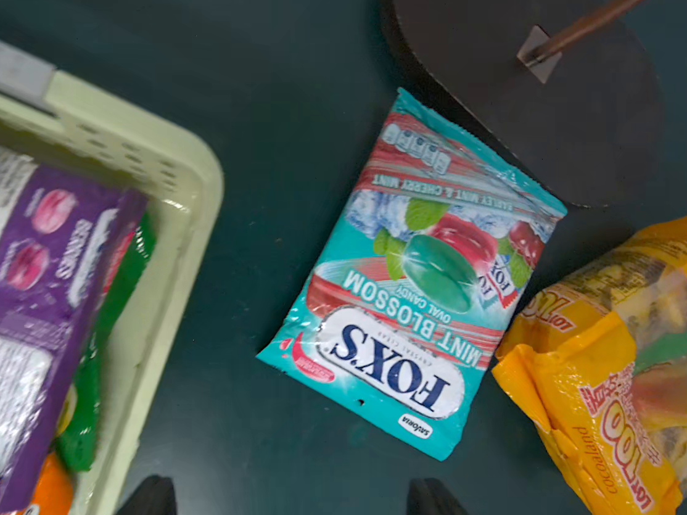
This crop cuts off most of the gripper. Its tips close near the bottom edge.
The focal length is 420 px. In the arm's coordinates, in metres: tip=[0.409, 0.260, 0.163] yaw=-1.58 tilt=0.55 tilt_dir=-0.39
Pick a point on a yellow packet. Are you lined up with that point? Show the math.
Yellow packet: at (645, 379)
Going straight down, the gripper lands at: (229, 369)
Offset right in the image ≈ 0.237 m
Offset up in the image ≈ -0.003 m
Image right, in the arm's axes = (cos(yaw), sin(yaw)) = (cos(-1.58), sin(-1.58)) = (-0.009, -1.000)
Image up, in the arm's axes = (-sin(yaw), cos(yaw)) = (1.000, -0.009)
Move = offset right · image right + offset up · image up = 0.237 · (-0.009, -1.000) + (-0.003) · (1.000, -0.009) = (-0.005, -0.237) m
New position = tip + move = (0.409, 0.260) + (-0.005, -0.237) = (0.404, 0.023) m
Length of the move = √((-0.005)² + (-0.237)²) = 0.237 m
Lined up (within 0.02 m)? 0.237 ≥ 0.02, so no
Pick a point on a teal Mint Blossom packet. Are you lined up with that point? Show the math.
Teal Mint Blossom packet: at (402, 316)
Going straight down, the gripper lands at: (229, 369)
Offset right in the image ≈ 0.098 m
Offset up in the image ≈ 0.030 m
Image right, in the arm's axes = (cos(yaw), sin(yaw)) = (cos(-1.58), sin(-1.58)) = (-0.009, -1.000)
Image up, in the arm's axes = (-sin(yaw), cos(yaw)) = (1.000, -0.009)
Move = offset right · image right + offset up · image up = 0.098 · (-0.009, -1.000) + 0.030 · (1.000, -0.009) = (0.029, -0.098) m
New position = tip + move = (0.409, 0.260) + (0.029, -0.098) = (0.438, 0.162) m
Length of the move = √(0.029² + (-0.098)²) = 0.102 m
Lined up (within 0.02 m)? 0.102 ≥ 0.02, so no
